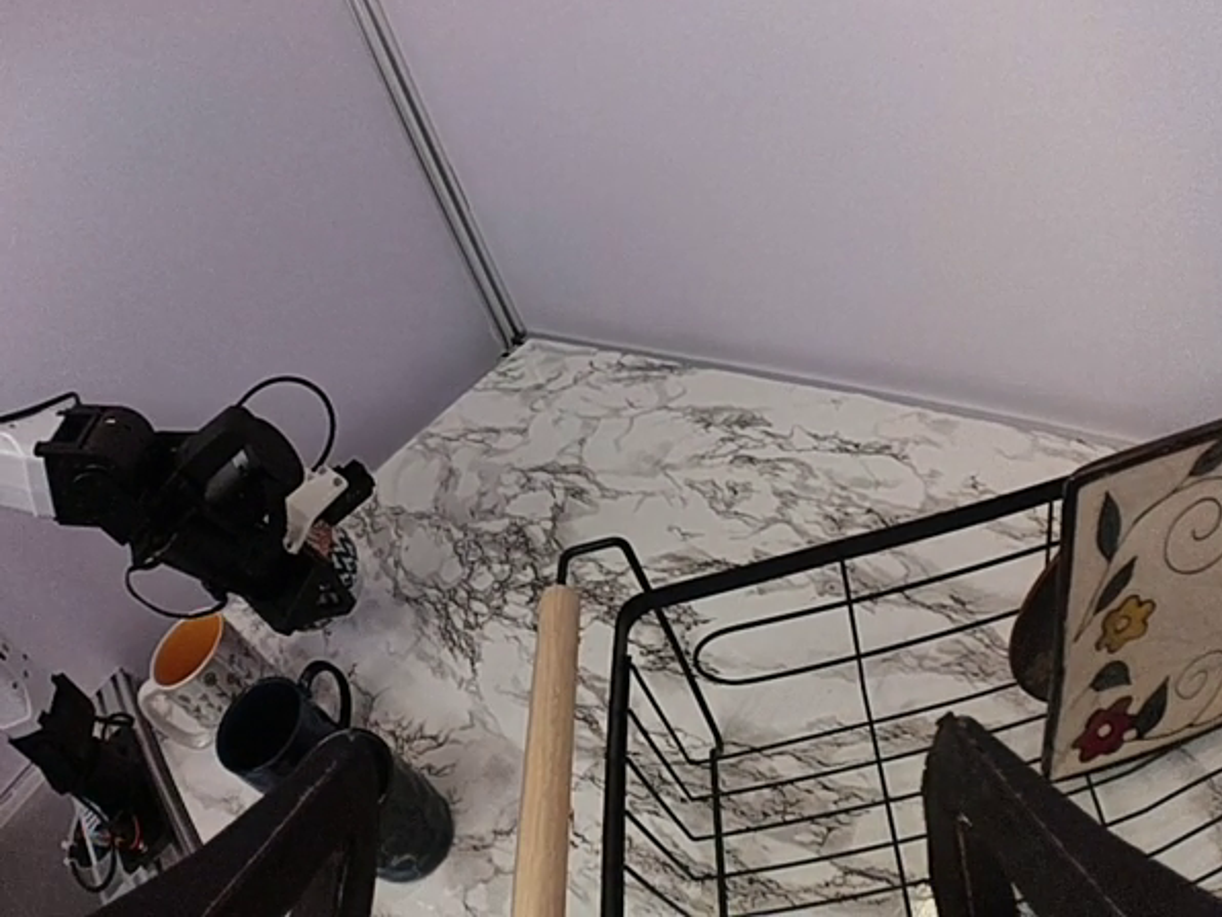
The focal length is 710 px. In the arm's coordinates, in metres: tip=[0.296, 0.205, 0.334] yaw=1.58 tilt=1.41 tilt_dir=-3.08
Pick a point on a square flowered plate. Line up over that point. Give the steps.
Square flowered plate: at (1186, 528)
Where the gripper would land: below the image
Error right in the image ≈ 0.203 m
Error up in the image ≈ 0.121 m
Image right, in the arm's axes = (cos(yaw), sin(yaw)) = (cos(1.58), sin(1.58)) = (-0.009, 1.000)
Image up, in the arm's axes = (-sin(yaw), cos(yaw)) = (-1.000, -0.009)
Move = error right × image right + error up × image up = 0.203 × (-0.009, 1.000) + 0.121 × (-1.000, -0.009) = (-0.123, 0.202) m
Goal = tip + move = (0.296, 0.205) + (-0.123, 0.202) = (0.173, 0.407) m
Distance to move = √((-0.123)² + 0.202²) = 0.237 m
Lined up to begin with (within 0.02 m)? 0.237 ≥ 0.02, so no
